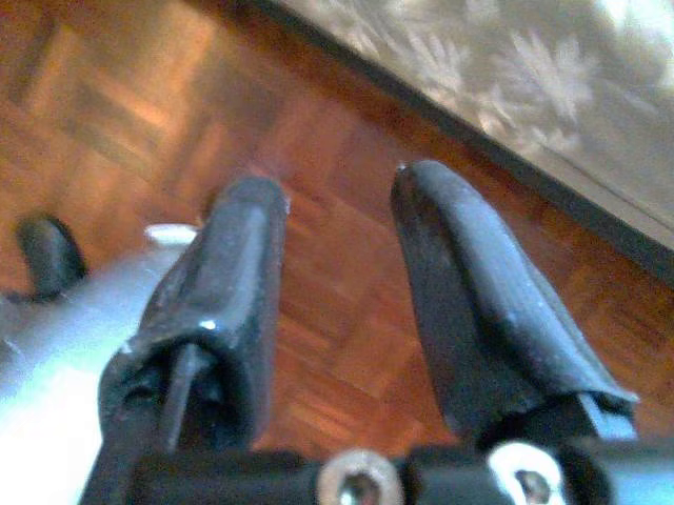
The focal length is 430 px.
Which is at a greater distance from the camera, the spot at pixel (45, 66) or the spot at pixel (328, 21)? Answer in JSON. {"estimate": "spot at pixel (45, 66)"}
Which one is farther, camera-wise: the spot at pixel (478, 54) or the spot at pixel (94, 216)? Answer in JSON. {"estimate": "spot at pixel (94, 216)"}
Estimate how far from the lens the spot at pixel (217, 26) is. Give it in centimetres. Answer in JSON. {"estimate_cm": 57.7}
So how far is the spot at pixel (328, 21) from the spot at pixel (45, 66), in centimetres? Answer in JSON. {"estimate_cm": 43.4}
Give me the depth of the spot at pixel (105, 53). Give it in centimetres. Answer in JSON. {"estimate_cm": 58.3}
Give me the direct distance from the spot at pixel (217, 26) to the spot at pixel (478, 54). Give it in centimetres. Answer in JSON. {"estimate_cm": 40.3}
What's the depth of the spot at pixel (433, 152) in this frame, in centimetres? Answer in JSON. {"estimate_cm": 61.8}
